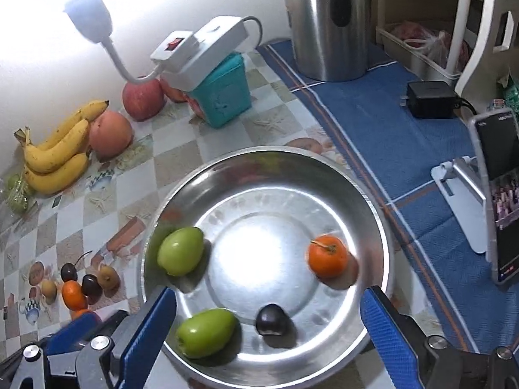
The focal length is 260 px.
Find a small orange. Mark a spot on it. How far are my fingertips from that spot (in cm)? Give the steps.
Where the fingertips would meet: at (268, 290), depth: about 12.9 cm
Small orange: at (328, 255), depth: about 21.2 cm
Ahead = object depth - fingertip depth = 21.2 - 12.9 = 8.3 cm
Right of the fingertips: about 5.0 cm
Down from the fingertips: about -0.6 cm
Distance = sqrt(ahead^2 + right^2 + down^2) = sqrt(8.3^2 + 5.0^2 + (-0.6)^2) = 9.7 cm
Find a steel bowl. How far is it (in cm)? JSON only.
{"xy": [259, 204], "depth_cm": 28.1}
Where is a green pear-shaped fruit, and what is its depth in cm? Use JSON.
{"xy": [206, 332], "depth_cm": 19.6}
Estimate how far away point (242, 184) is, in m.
0.287
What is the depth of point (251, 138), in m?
0.328
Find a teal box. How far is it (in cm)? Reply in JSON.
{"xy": [220, 97], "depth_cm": 30.9}
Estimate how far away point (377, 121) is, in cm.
30.9
